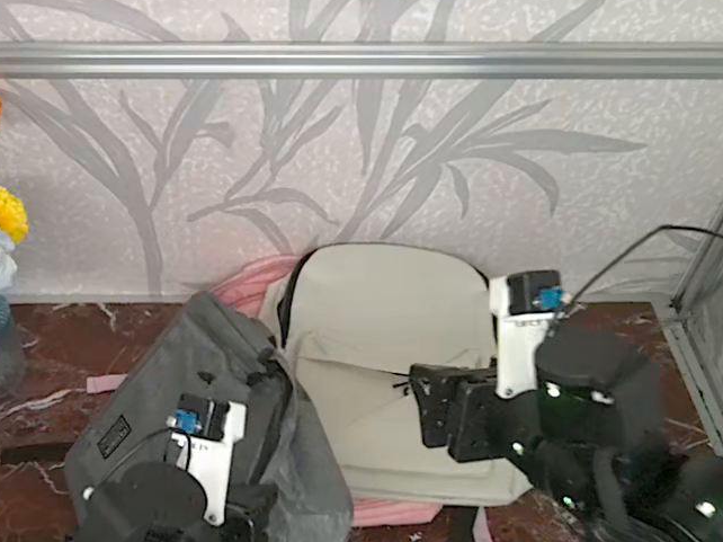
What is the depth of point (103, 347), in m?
1.184
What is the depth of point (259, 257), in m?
1.218
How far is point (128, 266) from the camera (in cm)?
124.1
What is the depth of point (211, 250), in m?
1.208
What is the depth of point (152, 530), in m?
0.491
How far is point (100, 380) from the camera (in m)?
1.146
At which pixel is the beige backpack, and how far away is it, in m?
(360, 330), 1.096 m
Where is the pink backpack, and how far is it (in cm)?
(252, 285), 118.6 cm
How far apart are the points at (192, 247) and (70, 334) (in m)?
0.217
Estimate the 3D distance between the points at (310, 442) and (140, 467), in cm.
27.7
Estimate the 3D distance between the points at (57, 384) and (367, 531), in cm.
46.7
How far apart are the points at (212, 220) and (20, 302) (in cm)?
32.0
